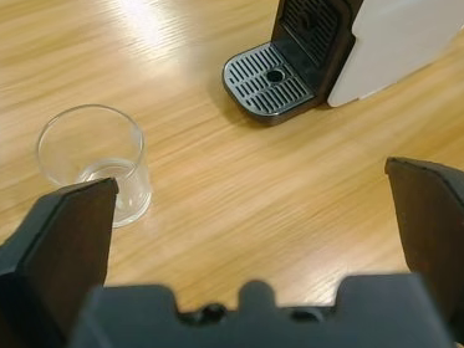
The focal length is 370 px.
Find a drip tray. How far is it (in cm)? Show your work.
Location: (264, 83)
Edge pixels: (239, 54), (290, 116)
Size in the image = sqrt((290 - 239)^2 + (116 - 54)^2) = 80 px
Real size: about 8.6 cm
Distance from the camera = focal length * real size / size in the image = 370 * 8.6 / 80 = 39.8 cm
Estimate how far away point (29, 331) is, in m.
0.083
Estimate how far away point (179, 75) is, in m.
0.398
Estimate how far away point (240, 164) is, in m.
0.363
